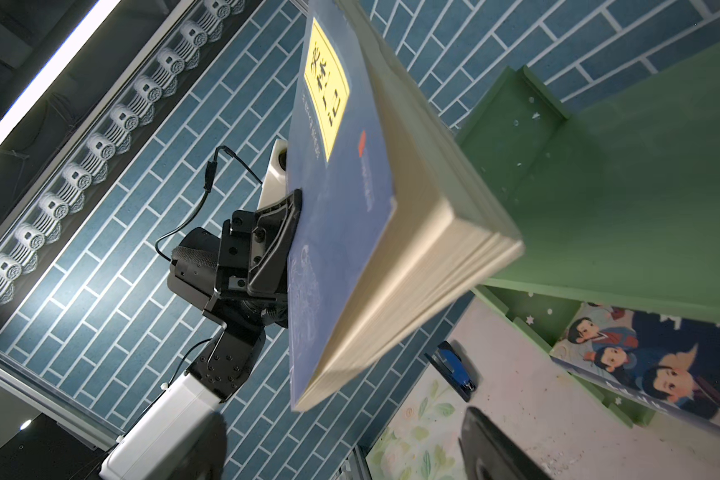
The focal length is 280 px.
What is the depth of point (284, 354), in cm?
70.3
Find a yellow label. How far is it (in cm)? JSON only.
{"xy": [327, 89], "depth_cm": 12.6}
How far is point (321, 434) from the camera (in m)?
0.725
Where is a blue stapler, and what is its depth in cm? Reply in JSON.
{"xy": [451, 369], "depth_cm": 58.7}
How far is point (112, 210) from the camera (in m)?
0.632
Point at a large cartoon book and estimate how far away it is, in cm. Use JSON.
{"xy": [646, 355], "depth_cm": 22.7}
